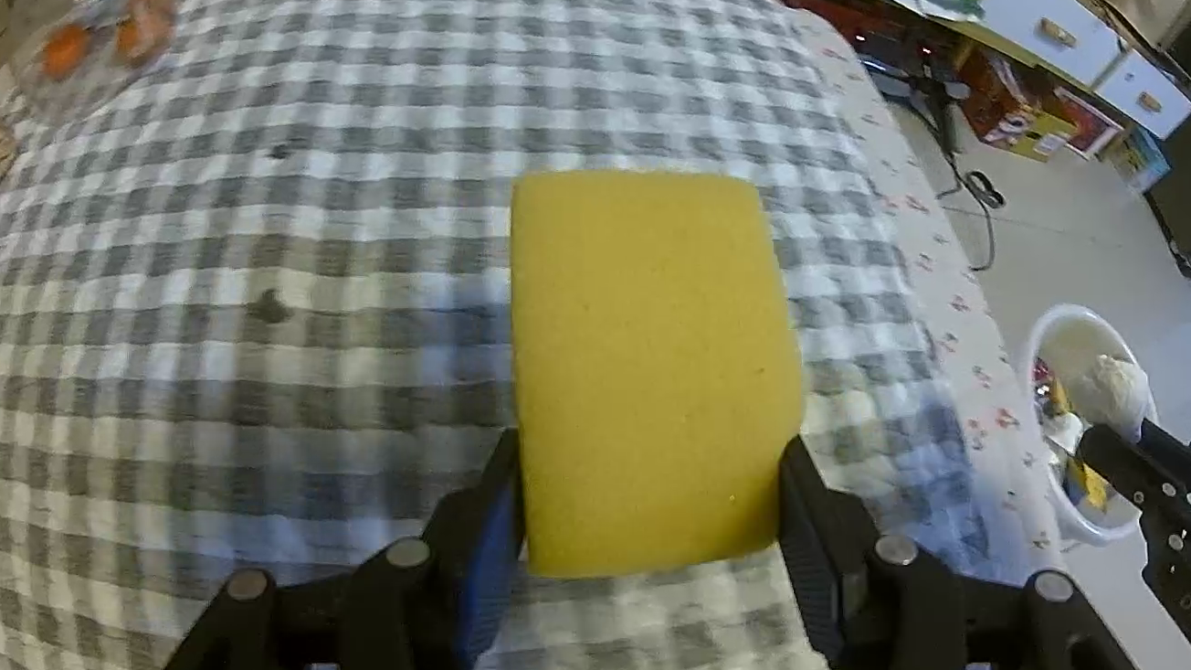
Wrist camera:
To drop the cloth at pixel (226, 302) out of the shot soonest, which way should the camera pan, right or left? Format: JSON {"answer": "right"}
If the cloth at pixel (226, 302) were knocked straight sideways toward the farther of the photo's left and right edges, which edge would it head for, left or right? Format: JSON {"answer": "right"}
